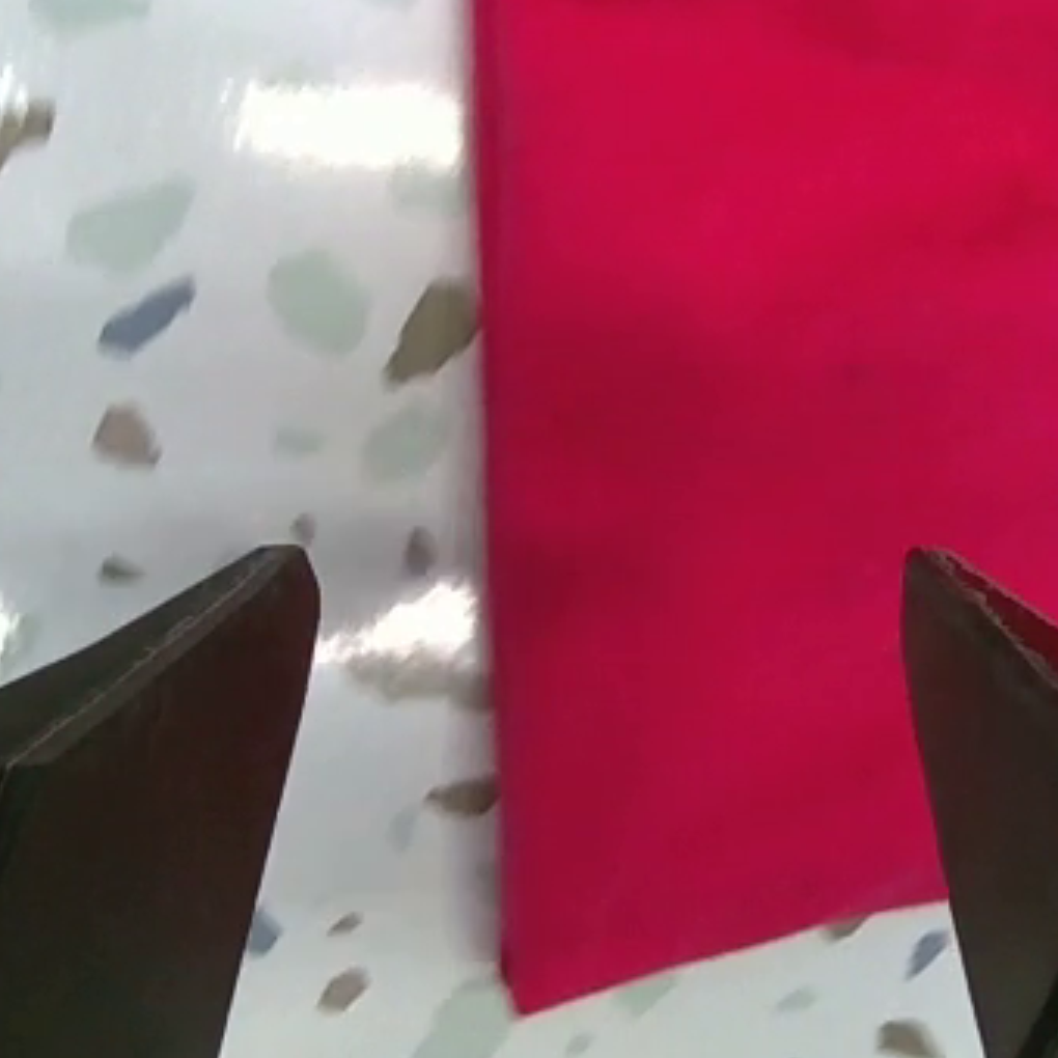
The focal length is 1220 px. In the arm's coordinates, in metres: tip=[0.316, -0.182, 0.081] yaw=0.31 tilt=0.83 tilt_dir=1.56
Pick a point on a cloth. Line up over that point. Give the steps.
Cloth: at (1000, 138)
Where the gripper would land: (498, 494)
Offset right in the picture ≈ 0.096 m
Offset up in the picture ≈ 0.065 m
Picture right, in the arm's axes = (cos(yaw), sin(yaw)) = (cos(0.31), sin(0.31)) = (0.952, 0.305)
Picture up, in the arm's axes = (-sin(yaw), cos(yaw)) = (-0.305, 0.952)
Move = offset right · picture right + offset up · picture up = 0.096 · (0.952, 0.305) + 0.065 · (-0.305, 0.952) = (0.072, 0.091) m
Goal = tip + move = (0.316, -0.182) + (0.072, 0.091) = (0.388, -0.091) m
Length of the move = √(0.072² + 0.091²) = 0.116 m
Lined up already (within 0.02 m)? 0.116 ≥ 0.02, so no
